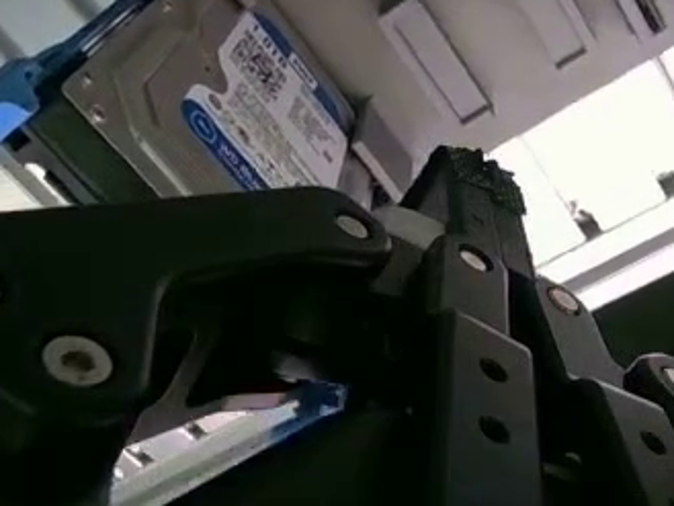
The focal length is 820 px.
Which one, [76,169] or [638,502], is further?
[76,169]

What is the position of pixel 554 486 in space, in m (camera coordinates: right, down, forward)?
(0.024, 0.026, 0.090)

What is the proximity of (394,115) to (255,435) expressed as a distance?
8.13 inches

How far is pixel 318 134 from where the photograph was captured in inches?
11.22

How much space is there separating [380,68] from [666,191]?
0.139 m

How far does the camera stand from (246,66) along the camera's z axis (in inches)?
10.25

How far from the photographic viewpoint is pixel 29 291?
0.256ft

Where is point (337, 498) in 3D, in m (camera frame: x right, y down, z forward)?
(0.000, 0.023, 0.076)

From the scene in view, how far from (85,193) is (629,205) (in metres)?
0.245

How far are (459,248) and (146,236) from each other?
1.95 inches

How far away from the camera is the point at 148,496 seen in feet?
1.590

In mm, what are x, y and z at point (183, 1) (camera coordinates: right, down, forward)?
(-45, -75, 246)

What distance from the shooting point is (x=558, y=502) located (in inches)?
3.45

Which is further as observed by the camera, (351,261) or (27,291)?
(351,261)

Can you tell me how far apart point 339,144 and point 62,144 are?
126 mm

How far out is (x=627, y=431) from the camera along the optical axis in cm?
9.1

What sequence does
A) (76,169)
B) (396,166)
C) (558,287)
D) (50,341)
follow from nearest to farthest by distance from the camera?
1. (50,341)
2. (558,287)
3. (76,169)
4. (396,166)

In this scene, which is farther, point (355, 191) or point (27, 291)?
point (355, 191)

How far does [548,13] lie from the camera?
294mm

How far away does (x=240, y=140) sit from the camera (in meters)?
0.235

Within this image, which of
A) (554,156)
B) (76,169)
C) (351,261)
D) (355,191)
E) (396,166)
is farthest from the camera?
(554,156)

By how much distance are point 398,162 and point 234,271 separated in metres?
0.233

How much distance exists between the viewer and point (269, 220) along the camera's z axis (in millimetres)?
105
